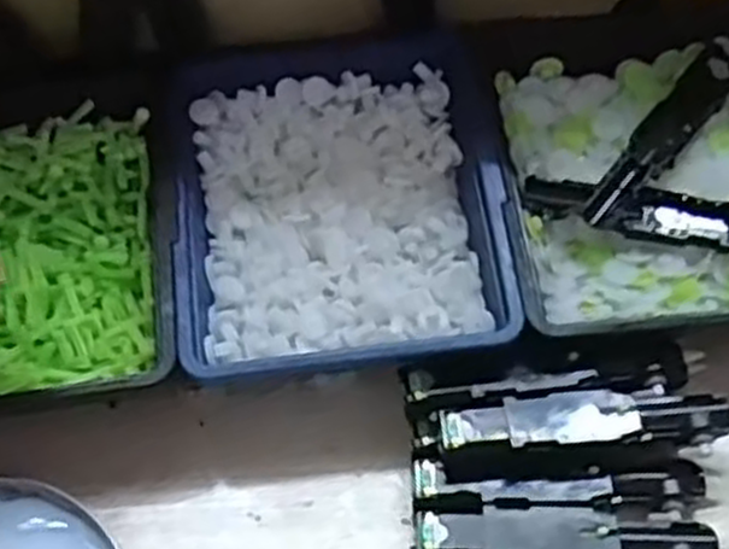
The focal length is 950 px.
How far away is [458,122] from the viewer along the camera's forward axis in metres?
0.453

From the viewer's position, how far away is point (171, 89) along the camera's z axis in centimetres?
45.2

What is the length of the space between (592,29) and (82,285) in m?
0.272

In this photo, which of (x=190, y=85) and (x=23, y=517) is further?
(x=190, y=85)

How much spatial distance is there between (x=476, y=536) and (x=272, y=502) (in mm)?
91

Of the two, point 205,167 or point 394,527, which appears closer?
point 394,527

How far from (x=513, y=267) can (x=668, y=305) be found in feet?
0.238

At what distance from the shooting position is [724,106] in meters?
0.460

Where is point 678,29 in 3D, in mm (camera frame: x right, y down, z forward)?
(155, -121, 476)

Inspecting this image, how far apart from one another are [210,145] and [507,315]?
0.162 metres

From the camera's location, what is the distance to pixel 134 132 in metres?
0.457

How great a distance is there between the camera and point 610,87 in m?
0.471

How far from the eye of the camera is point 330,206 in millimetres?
444

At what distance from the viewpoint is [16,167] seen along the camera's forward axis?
0.446 m

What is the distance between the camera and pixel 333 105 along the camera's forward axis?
1.526 feet

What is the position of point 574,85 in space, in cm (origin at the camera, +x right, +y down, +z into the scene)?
(10.3, -9.3, 47.3)

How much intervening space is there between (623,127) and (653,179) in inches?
1.32

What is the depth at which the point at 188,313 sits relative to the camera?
0.404 m

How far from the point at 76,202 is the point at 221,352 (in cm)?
10.8

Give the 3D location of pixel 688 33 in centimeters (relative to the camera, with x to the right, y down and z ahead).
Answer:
(16.0, -11.9, 47.6)

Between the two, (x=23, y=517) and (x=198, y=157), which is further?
(x=198, y=157)
